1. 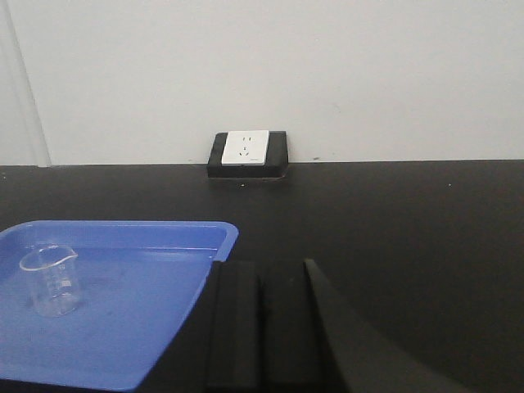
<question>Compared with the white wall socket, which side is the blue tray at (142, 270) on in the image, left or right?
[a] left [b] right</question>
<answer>a</answer>
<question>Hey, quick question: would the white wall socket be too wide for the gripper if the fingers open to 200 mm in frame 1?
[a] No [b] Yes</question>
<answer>a</answer>
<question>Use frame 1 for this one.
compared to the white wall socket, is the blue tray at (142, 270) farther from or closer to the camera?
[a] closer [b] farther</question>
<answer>a</answer>
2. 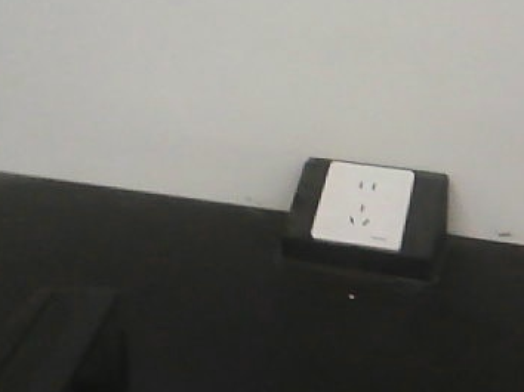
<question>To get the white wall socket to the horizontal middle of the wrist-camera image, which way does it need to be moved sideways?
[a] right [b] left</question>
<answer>b</answer>
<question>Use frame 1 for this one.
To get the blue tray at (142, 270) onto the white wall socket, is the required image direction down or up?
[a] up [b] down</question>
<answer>a</answer>
